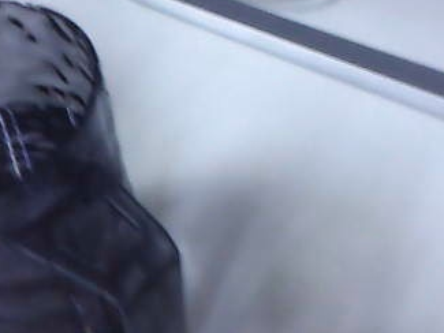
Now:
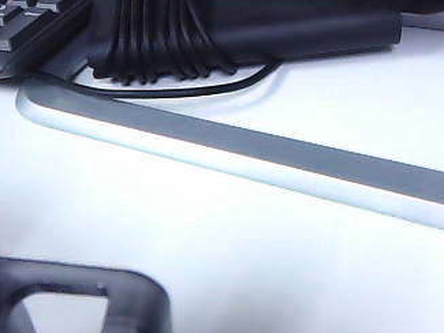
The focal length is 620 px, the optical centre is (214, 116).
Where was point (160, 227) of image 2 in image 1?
[235, 97]
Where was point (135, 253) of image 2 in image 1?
[215, 114]
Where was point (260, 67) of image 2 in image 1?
out of view
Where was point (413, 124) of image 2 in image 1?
out of view
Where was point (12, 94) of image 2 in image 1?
out of view
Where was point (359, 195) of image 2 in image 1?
[399, 92]
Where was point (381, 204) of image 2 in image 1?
[416, 100]
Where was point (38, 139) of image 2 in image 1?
[136, 15]
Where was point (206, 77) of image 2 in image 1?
out of view
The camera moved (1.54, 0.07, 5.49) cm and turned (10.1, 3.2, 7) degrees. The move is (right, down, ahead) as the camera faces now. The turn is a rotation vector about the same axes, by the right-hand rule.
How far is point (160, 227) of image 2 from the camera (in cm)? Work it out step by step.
Same point in image 1: (235, 97)
Lens distortion: small
With the camera's turn undone = (235, 97) rotated by (-10.1, -3.2, -7) degrees = (205, 206)
Disparity in x = 205 - 160 = 45 px
Pixels from centre = 205 - 214 = -9 px
Depth = (focal length · move right - pixels from centre · move ahead) / disparity = (620 · 1.54 - (-9) · 5.49) / 45 = (954.8 - (-49.41)) / 45 = 1004.21 / 45 = 22.3 cm
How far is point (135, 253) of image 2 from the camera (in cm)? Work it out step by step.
Same point in image 1: (215, 114)
Lens distortion: small
With the camera's turn undone = (215, 114) rotated by (-10.1, -3.2, -7) degrees = (187, 226)
Disparity in x = 187 - 135 = 52 px
Pixels from centre = 187 - 214 = -27 px
Depth = (focal length · move right - pixels from centre · move ahead) / disparity = (620 · 1.54 - (-27) · 5.49) / 52 = (954.8 - (-148.23)) / 52 = 1103.03 / 52 = 21.2 cm
